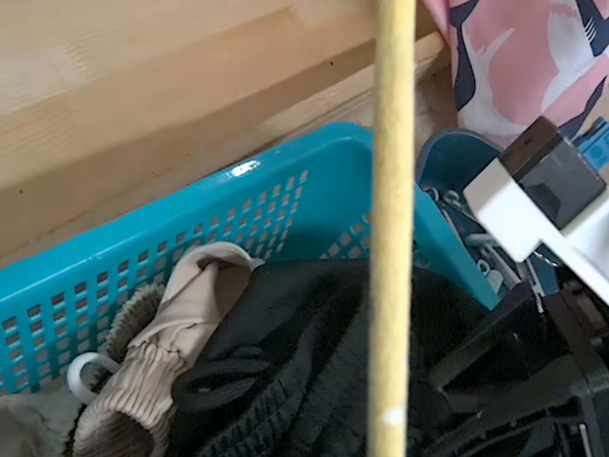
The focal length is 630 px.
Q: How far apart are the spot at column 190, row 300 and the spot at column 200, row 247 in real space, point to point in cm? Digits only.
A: 2.6
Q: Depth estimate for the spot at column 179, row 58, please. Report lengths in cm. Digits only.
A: 44.9
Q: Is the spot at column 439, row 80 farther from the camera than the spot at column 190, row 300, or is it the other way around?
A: spot at column 439, row 80
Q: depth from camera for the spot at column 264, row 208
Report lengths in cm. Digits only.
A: 35.2
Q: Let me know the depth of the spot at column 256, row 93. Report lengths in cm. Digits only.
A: 46.2
